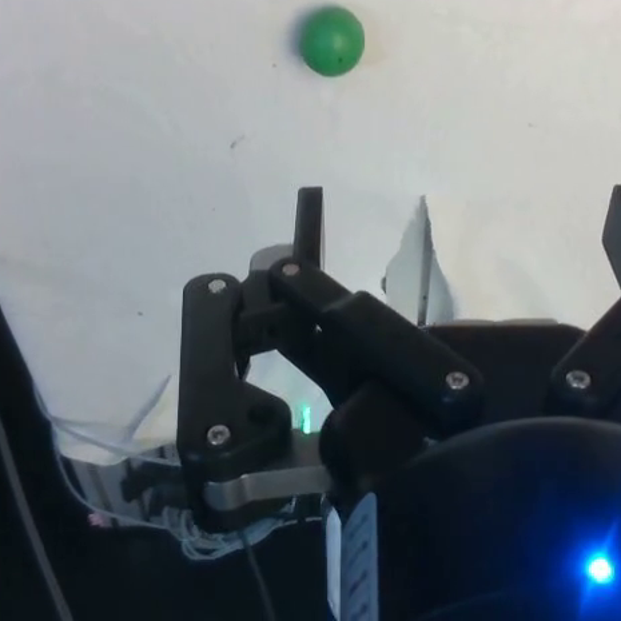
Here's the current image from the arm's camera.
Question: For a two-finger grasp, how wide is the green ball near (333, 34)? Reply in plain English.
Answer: Measured across, the green ball near (333, 34) comes to 4.2 cm.

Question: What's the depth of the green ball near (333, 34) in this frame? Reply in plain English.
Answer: Along the camera's viewing axis, the green ball near (333, 34) is 52.4 cm out.

